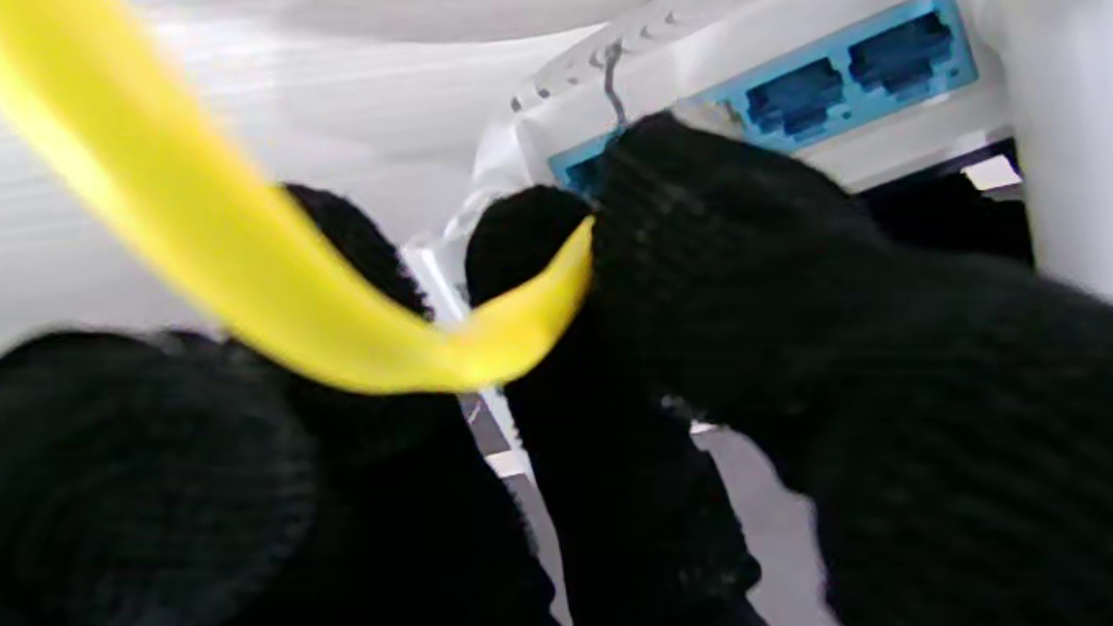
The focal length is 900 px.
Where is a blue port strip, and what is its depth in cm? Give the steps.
Pixel: (902, 66)
Opposite edges: (743, 125), (965, 31)
Apparent size = sqrt((965 - 743)**2 + (125 - 31)**2) = 241 px
Actual size ~ 3.0 cm
Depth = focal length * actual size / apparent size = 900 * 3.0 / 241 = 11.2 cm
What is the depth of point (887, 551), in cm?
6.2
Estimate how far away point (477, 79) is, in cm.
24.5
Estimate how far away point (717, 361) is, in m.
0.08
